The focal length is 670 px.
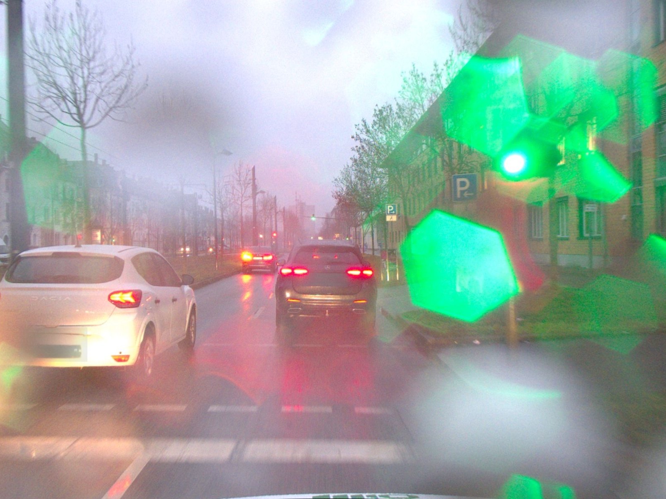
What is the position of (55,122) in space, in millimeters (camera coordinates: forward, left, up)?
(16781, 6944, 3026)

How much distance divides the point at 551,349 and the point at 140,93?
41.6ft

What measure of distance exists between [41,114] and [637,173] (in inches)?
867

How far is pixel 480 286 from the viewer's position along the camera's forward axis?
1517 cm

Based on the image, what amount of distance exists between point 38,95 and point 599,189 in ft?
77.4

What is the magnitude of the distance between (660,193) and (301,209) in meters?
18.5

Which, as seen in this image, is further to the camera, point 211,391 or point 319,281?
point 319,281

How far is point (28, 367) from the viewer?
623 centimetres

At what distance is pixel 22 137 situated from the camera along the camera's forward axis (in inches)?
467

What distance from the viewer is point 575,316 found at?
1251cm

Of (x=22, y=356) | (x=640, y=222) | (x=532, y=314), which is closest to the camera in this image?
(x=22, y=356)

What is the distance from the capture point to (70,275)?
642cm

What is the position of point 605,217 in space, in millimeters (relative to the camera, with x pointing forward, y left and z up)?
(28932, -11725, 1299)

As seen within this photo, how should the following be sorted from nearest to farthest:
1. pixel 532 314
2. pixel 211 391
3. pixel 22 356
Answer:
pixel 22 356
pixel 211 391
pixel 532 314

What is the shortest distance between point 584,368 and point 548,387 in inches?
48.2

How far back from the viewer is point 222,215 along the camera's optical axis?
4269 cm

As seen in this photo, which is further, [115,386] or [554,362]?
[554,362]

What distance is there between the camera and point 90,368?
6.35 metres

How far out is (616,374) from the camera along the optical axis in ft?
25.2

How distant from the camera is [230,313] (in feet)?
37.4

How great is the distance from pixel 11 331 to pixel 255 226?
562 cm

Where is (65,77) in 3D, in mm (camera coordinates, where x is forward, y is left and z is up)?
(16453, 6554, 4022)

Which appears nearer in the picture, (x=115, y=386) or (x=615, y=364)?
(x=115, y=386)
